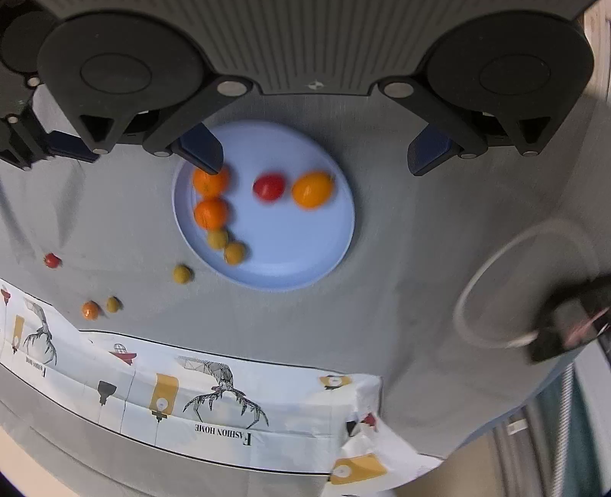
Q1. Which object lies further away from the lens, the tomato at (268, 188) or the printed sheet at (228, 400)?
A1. printed sheet

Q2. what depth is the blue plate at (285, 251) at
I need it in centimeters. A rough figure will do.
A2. 32

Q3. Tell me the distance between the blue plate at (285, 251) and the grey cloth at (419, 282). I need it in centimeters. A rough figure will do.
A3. 15

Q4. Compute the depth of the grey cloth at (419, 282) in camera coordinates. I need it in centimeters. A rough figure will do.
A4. 29

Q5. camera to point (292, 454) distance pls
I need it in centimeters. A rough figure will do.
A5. 45

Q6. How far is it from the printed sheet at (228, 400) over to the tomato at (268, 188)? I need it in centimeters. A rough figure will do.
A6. 50

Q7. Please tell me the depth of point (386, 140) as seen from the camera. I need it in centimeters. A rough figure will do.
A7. 25

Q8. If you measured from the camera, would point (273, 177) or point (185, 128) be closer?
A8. point (185, 128)

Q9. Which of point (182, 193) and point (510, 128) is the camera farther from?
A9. point (182, 193)

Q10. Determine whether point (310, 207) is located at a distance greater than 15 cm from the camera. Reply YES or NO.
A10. YES.

